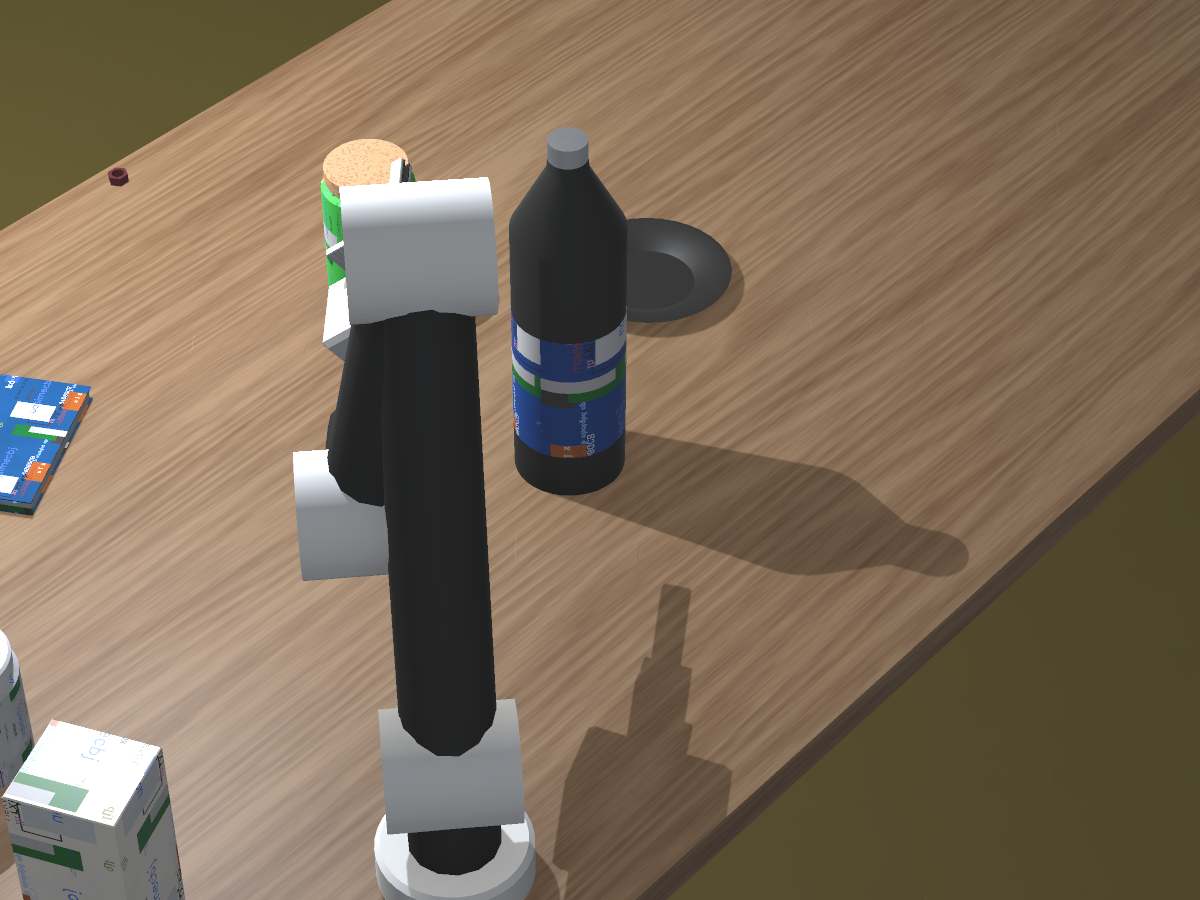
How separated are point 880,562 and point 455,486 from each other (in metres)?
0.52

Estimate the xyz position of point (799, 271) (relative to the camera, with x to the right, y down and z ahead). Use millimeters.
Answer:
(171, -153, 2412)

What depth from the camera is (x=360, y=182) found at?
225.9 centimetres

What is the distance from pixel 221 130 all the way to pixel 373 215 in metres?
0.94

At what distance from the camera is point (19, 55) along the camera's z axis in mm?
4046

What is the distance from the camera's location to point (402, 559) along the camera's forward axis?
176.0cm

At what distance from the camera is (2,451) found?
2.22 m

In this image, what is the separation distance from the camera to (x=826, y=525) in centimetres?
217.8

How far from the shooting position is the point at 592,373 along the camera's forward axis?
2.12 m

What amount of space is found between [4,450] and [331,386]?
268mm

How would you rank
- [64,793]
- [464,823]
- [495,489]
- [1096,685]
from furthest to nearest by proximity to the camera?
[1096,685] > [495,489] > [464,823] > [64,793]

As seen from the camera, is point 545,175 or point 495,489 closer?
point 545,175

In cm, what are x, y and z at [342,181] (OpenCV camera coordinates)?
(-20.7, -21.6, 226.0)

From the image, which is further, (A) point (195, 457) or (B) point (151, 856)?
(A) point (195, 457)

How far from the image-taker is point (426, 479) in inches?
68.10

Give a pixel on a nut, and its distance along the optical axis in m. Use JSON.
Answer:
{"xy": [118, 176], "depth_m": 2.509}

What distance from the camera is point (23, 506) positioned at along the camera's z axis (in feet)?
7.15

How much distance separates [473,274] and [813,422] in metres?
0.65
